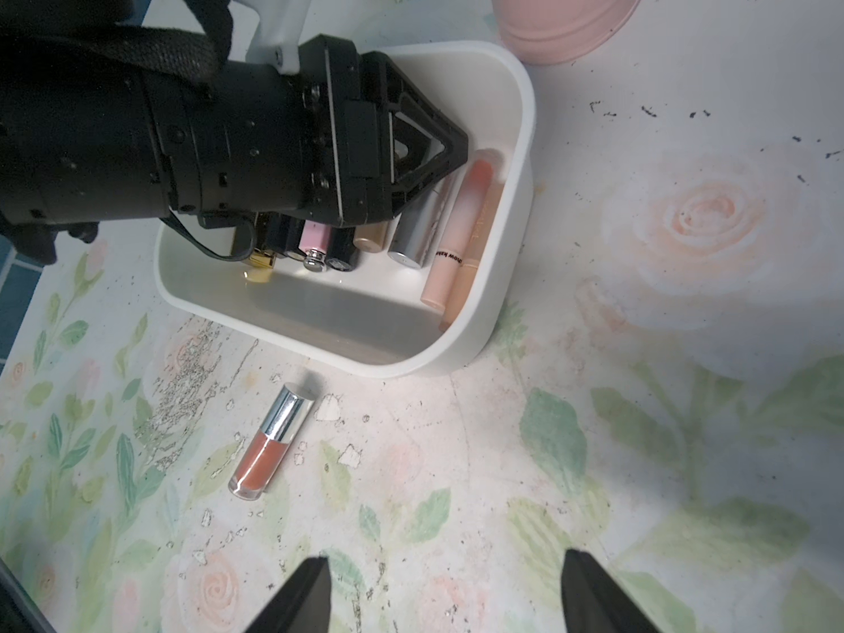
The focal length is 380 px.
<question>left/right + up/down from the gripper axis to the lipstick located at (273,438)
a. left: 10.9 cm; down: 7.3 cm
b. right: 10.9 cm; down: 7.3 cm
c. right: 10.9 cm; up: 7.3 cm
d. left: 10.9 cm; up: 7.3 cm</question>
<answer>a</answer>
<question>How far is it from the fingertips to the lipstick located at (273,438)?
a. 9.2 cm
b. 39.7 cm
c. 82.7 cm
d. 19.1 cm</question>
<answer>d</answer>
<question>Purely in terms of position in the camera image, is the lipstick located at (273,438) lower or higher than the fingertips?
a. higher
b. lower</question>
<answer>a</answer>
